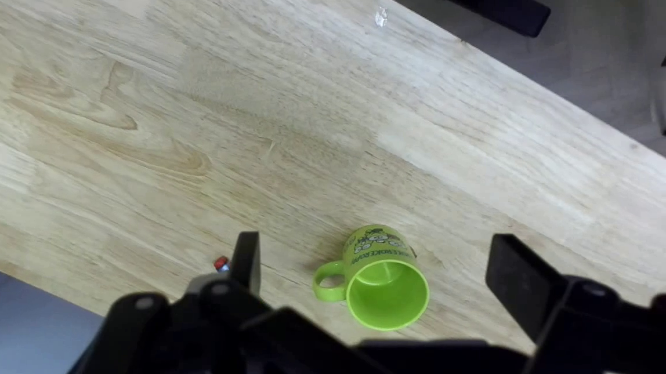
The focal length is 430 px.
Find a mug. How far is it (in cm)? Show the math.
Position in the image: (388, 293)
Edges: (342, 250), (415, 321)
Apparent size = √((415 - 342)² + (321 - 250)²) = 102 px
Physical size ≈ 11.0 cm
Depth = focal length · physical size / apparent size = 430 · 11.0 / 102 = 46.4 cm
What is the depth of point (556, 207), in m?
0.506
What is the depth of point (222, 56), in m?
0.464
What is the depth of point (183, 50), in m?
0.464
